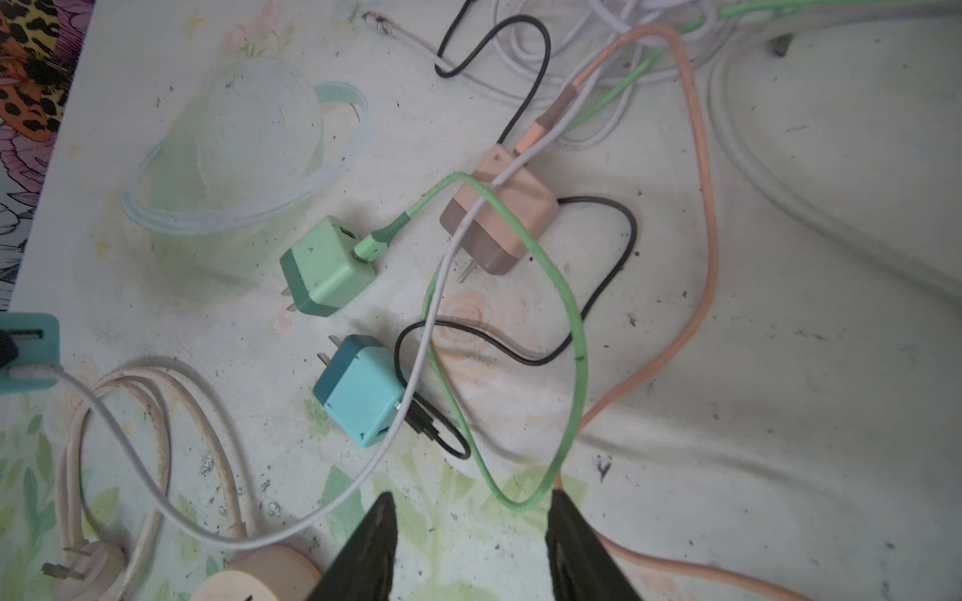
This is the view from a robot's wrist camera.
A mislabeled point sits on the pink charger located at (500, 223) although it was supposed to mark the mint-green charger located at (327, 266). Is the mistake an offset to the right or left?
right

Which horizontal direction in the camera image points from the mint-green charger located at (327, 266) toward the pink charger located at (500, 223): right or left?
right

